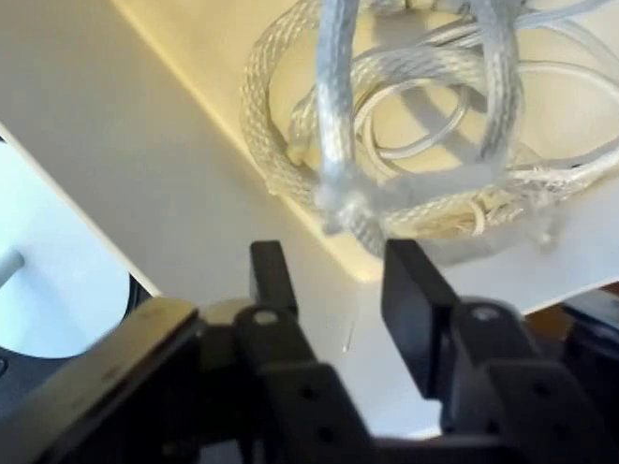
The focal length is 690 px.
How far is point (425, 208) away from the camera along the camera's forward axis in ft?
1.504

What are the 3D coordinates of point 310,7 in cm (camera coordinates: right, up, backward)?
(0.0, 13.9, -42.5)

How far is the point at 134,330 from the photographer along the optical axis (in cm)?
11.9

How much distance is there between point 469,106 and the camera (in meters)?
0.436

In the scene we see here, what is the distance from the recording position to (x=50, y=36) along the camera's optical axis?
38.8 cm

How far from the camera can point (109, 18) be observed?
0.437 metres

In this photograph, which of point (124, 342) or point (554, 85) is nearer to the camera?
point (124, 342)

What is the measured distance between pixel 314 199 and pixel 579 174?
16.1 centimetres

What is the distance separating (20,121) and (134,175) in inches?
2.93

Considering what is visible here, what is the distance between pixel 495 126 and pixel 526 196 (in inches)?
2.30

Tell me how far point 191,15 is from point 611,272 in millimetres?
290

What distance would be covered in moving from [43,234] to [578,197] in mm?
1243

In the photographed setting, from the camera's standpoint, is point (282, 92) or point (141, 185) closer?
point (141, 185)

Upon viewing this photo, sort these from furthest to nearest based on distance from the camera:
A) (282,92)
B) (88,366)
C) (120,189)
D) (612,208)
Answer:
1. (282,92)
2. (612,208)
3. (120,189)
4. (88,366)

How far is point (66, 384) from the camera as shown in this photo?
10.2 centimetres

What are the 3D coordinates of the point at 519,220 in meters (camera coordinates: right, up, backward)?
(0.132, 0.008, -0.459)

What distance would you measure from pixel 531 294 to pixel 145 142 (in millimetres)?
240

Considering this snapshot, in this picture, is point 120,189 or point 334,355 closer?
point 120,189

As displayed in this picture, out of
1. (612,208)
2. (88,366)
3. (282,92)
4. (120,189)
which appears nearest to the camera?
(88,366)

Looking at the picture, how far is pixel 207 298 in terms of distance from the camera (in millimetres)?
396

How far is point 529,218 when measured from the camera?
17.92 inches

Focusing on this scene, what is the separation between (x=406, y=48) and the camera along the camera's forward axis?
42.5 cm

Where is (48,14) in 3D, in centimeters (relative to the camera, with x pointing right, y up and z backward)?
(-15.7, 13.1, -39.5)
